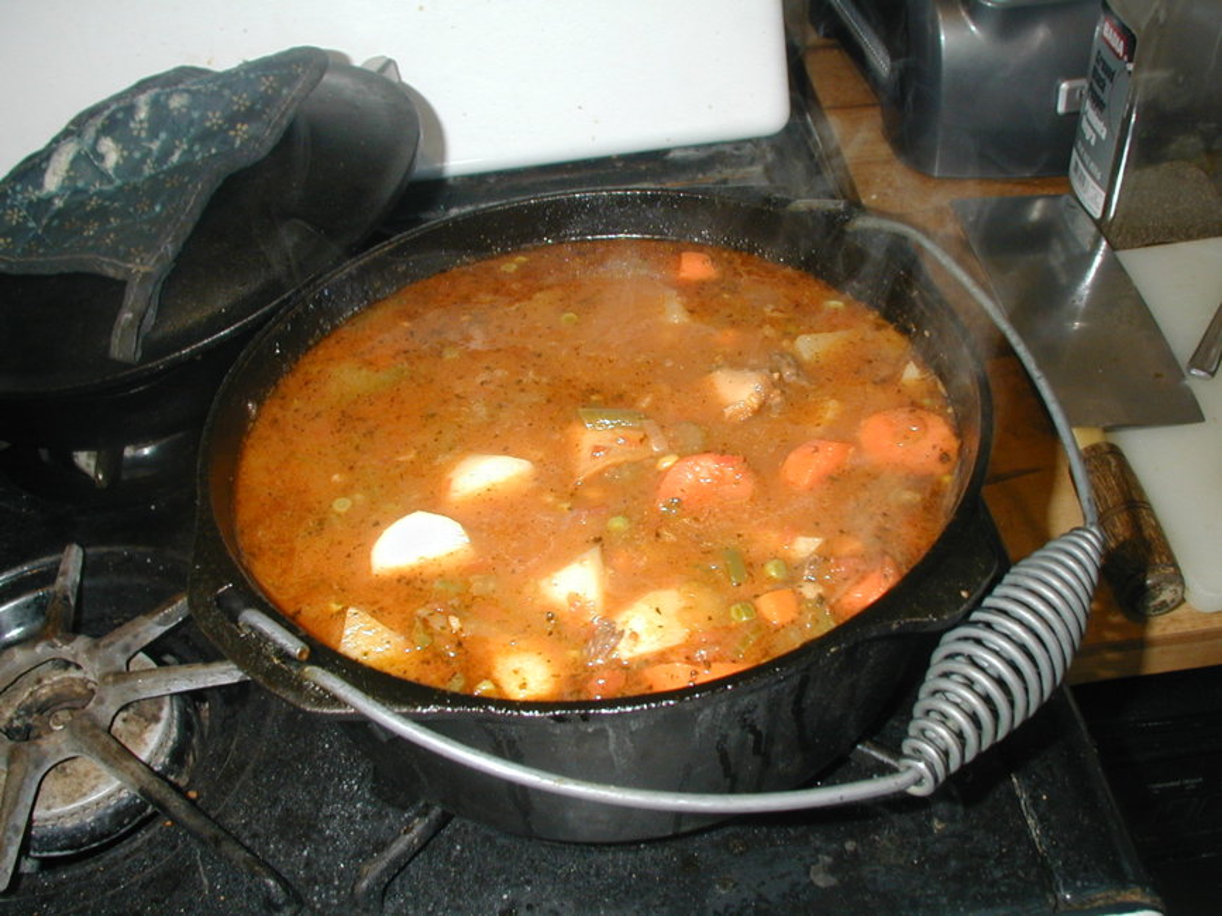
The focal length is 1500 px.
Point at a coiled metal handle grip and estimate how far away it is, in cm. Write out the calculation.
Position in the image: (1002, 657)
Endpoints: (906, 789), (1098, 530)
Apparent span = sqrt((1098 - 906)^2 + (789 - 530)^2) = 322 px
Actual span ≈ 9.7 cm
Distance from the camera = focal length * actual span / apparent span = 1500 * 9.7 / 322 = 45.2 cm
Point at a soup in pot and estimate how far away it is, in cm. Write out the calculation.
Position in the image: (595, 469)
Endpoints: (240, 509), (956, 436)
Apparent span = sqrt((956 - 240)^2 + (509 - 436)^2) = 720 px
Actual span ≈ 27.0 cm
Distance from the camera = focal length * actual span / apparent span = 1500 * 27.0 / 720 = 56.2 cm
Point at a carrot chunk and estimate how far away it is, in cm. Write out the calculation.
Position in the image: (909, 440)
Endpoints: (857, 429), (957, 450)
Apparent span = sqrt((957 - 857)^2 + (450 - 429)^2) = 102 px
Actual span ≈ 3.8 cm
Distance from the camera = focal length * actual span / apparent span = 1500 * 3.8 / 102 = 55.9 cm
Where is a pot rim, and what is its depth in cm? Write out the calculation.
Position in the image: (437, 701)
Endpoints: (200, 520), (978, 486)
Apparent span = sqrt((978 - 200)^2 + (520 - 486)^2) = 779 px
Actual span ≈ 24.1 cm
Distance from the camera = focal length * actual span / apparent span = 1500 * 24.1 / 779 = 46.4 cm
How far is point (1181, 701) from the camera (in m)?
0.716
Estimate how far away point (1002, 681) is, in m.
0.459
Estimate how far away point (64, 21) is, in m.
0.697
